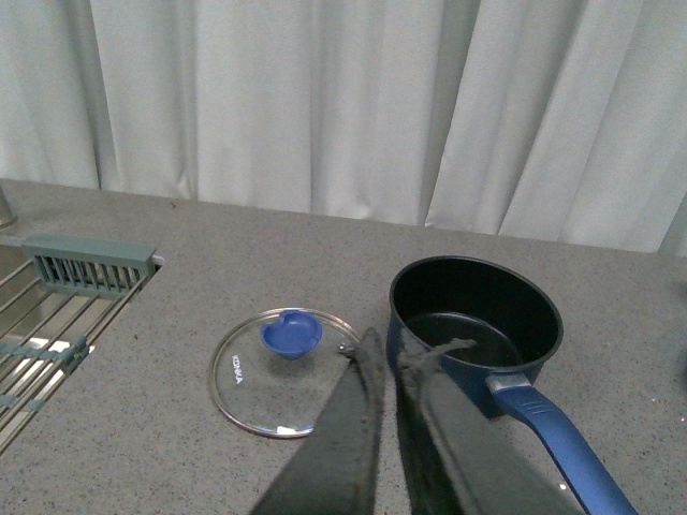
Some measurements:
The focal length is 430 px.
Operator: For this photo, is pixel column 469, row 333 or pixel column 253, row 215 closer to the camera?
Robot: pixel column 469, row 333
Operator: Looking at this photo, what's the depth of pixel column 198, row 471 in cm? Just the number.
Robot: 35.6
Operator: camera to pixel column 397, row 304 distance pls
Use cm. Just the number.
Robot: 46.7
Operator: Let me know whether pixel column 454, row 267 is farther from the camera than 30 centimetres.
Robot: Yes
